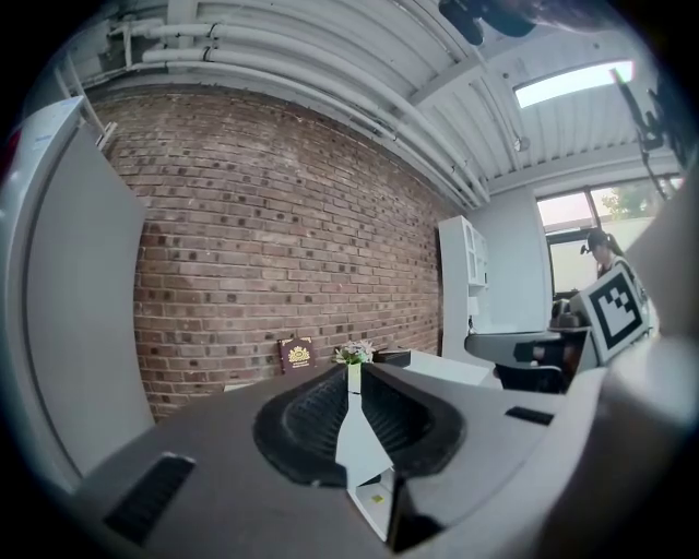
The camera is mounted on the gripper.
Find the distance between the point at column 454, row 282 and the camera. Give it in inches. Roughly 54.3in
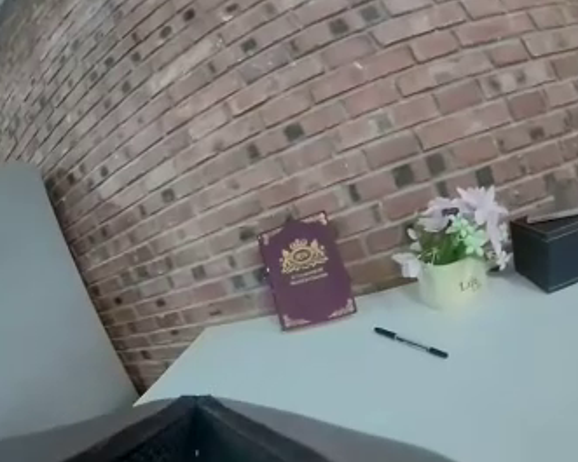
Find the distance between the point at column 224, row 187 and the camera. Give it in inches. Roughly 25.2in
